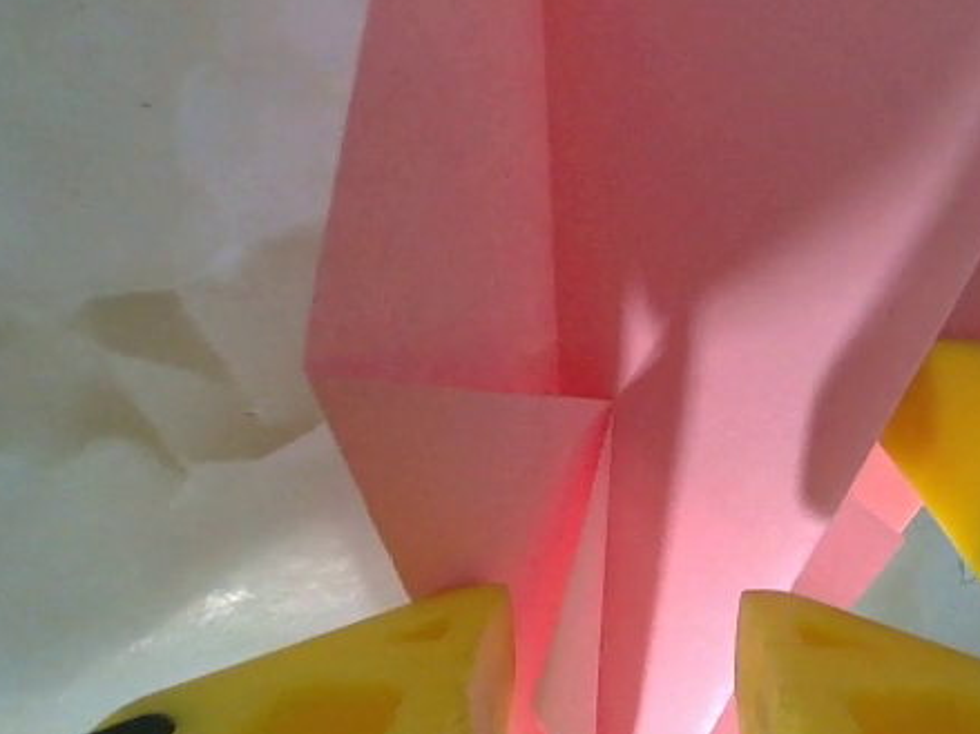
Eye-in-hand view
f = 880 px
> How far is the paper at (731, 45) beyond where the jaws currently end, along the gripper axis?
37mm.
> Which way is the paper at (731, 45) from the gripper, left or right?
Right.
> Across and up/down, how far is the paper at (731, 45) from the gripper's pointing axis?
12mm to the right; 55mm up.
